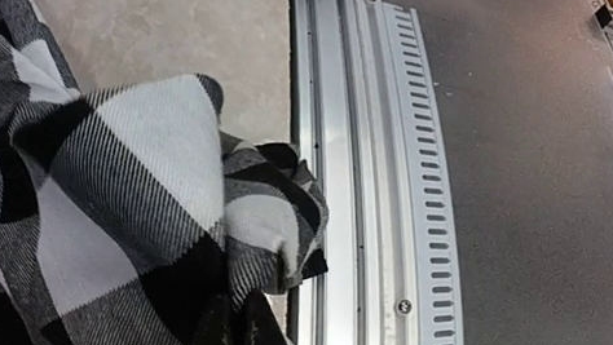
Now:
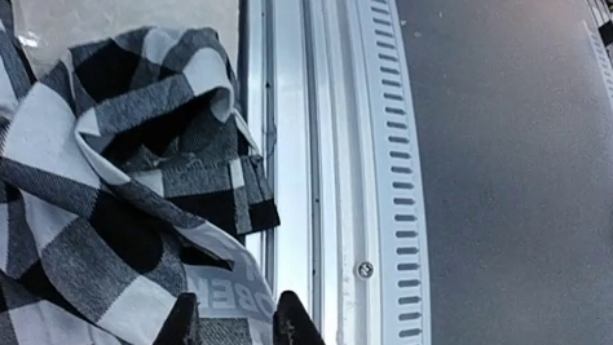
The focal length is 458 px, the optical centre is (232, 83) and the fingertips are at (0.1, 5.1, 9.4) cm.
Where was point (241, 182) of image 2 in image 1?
[294, 235]
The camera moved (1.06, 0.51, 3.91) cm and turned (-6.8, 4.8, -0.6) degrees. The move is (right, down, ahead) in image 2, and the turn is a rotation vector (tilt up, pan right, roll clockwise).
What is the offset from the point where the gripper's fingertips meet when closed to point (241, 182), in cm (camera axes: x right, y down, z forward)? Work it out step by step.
In image 1: (294, 235)
Lens distortion: too large to triangulate
Depth ≈ 25.1 cm
Right of the camera = (x − centre x) × depth ÷ focal length = (241 − 232) × 25.1 ÷ 458 = 0.5 cm
Down from the camera = (y − centre y) × depth ÷ focal length = (182 − 83) × 25.1 ÷ 458 = 5.4 cm
From the fingertips = (right, down, depth) − fingertips = (0.5, 5.4, 25.1) − (0.1, 5.1, 9.4) = (0.4, 0.3, 15.7) cm
Is that point where the fingertips would close? no
